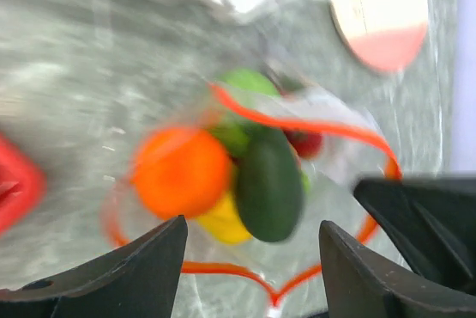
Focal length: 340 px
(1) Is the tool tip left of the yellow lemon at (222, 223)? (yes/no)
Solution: No.
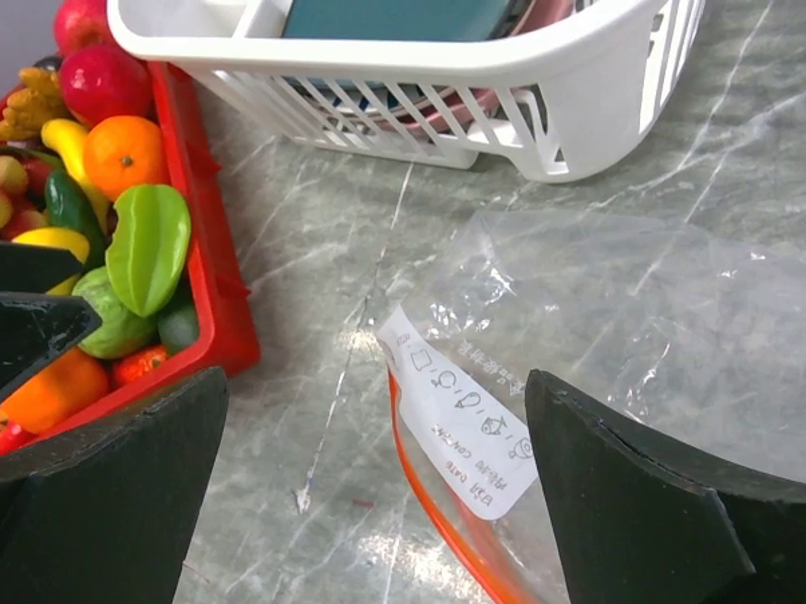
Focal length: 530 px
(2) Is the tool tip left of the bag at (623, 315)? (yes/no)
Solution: Yes.
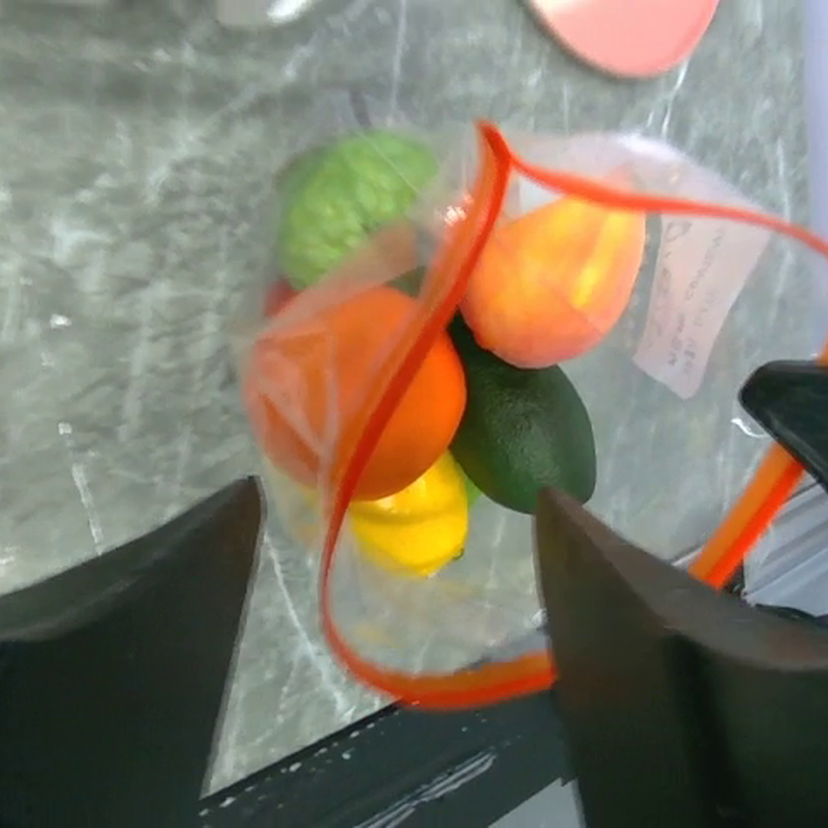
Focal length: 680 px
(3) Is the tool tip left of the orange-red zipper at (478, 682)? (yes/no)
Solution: Yes.
